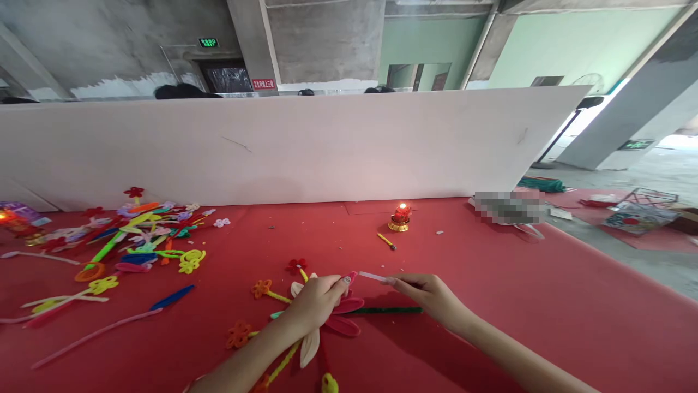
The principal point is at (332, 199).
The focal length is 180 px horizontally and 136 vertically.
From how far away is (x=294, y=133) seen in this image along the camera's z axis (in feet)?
1.907

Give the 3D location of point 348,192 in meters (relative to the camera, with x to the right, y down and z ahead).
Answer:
(0.056, -0.031, 0.614)

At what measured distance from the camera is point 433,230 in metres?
0.476

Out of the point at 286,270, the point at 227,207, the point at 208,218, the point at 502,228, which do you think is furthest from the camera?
the point at 227,207

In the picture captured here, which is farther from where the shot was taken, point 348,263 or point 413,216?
point 413,216

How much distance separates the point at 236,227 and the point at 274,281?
0.836 feet

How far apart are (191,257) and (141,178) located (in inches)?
20.57

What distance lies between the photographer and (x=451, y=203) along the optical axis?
1.960 feet

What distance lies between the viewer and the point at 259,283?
34.2cm

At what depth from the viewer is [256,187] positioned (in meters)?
0.630

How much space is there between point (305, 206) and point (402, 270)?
37.9cm

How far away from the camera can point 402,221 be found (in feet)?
1.503

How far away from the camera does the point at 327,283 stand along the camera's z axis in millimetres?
269

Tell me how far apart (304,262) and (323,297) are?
153 mm

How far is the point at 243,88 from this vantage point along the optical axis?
3.142 metres

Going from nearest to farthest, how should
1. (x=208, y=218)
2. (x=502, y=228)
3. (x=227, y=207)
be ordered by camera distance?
1. (x=502, y=228)
2. (x=208, y=218)
3. (x=227, y=207)

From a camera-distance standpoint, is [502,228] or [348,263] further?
[502,228]

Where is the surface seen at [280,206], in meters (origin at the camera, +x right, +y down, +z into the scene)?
(-0.183, 0.034, 0.621)

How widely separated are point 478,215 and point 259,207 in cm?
70.2

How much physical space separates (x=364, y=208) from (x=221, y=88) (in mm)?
4296

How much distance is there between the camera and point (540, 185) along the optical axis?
1.989 metres

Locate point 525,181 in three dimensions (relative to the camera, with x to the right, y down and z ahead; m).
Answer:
(2.320, -0.279, 2.116)

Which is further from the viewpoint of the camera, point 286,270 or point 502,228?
point 502,228
